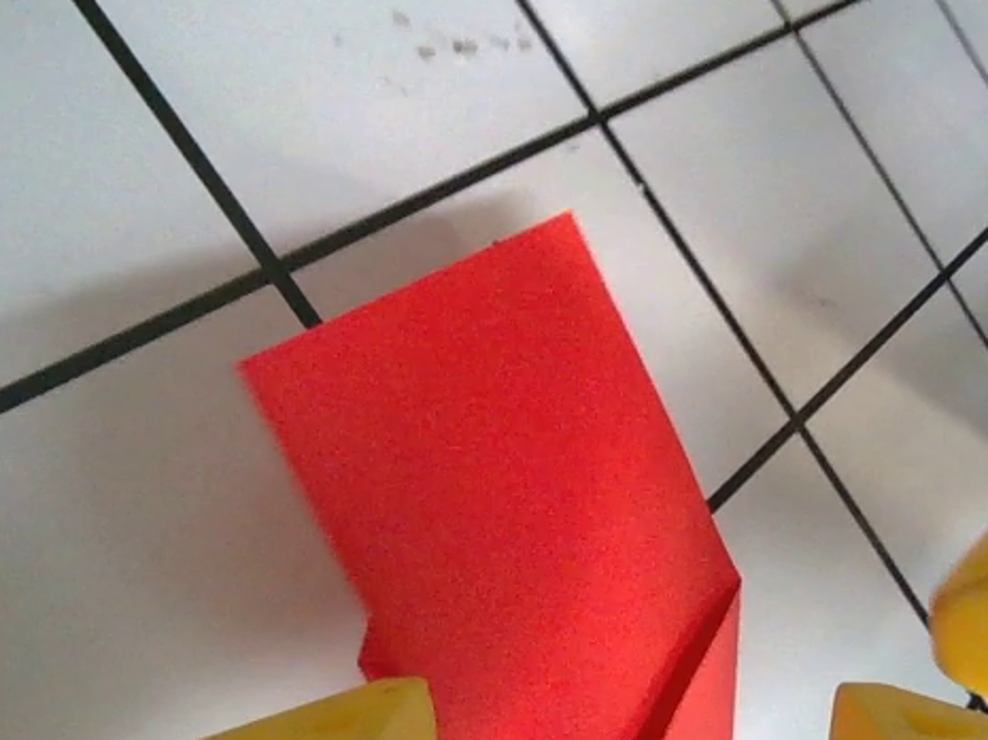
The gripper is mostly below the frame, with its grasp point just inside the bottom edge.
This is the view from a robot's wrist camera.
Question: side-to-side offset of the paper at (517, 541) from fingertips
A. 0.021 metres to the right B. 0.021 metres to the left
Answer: B

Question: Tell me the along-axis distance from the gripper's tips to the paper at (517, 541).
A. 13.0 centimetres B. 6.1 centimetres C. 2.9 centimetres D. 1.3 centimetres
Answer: B

